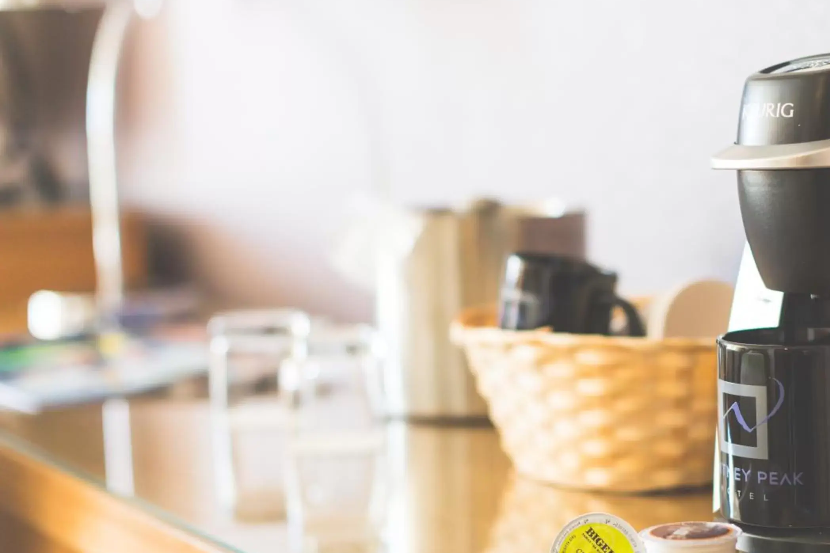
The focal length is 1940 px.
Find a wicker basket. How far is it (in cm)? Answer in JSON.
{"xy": [596, 403], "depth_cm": 118.6}
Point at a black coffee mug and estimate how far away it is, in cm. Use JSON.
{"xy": [806, 428], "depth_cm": 96.5}
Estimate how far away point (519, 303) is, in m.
1.286
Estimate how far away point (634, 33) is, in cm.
158.2
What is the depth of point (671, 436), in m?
1.185
